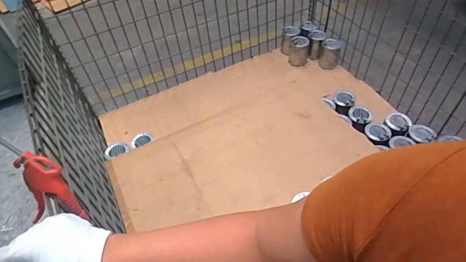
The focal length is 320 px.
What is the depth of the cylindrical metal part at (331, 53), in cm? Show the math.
Edge pixels: (333, 38), (326, 69)
Real size ≈ 14.5 cm
Size in the image = √((333 - 326)² + (69 - 38)²) = 32 px
Distance from the camera = focal length × real size / size in the image = 320 × 14.5 / 32 = 145.0 cm
